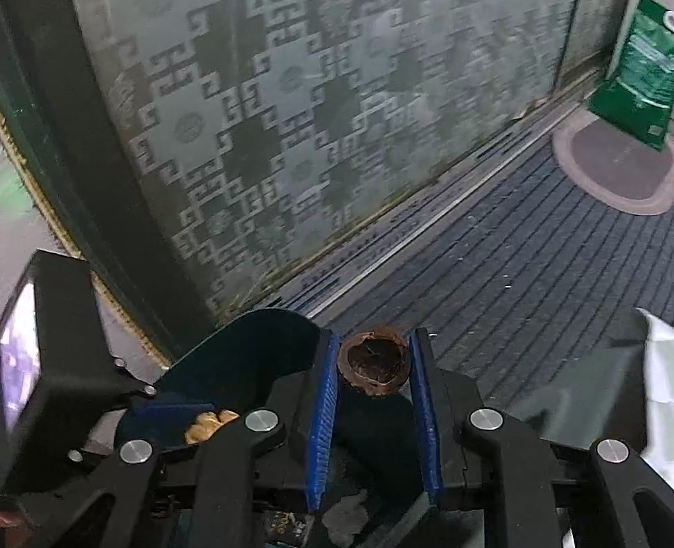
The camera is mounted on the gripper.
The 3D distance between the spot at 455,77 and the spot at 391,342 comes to 21.2 in.
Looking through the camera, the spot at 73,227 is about 10.9 in away.
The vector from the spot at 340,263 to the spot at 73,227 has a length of 16.2 in.
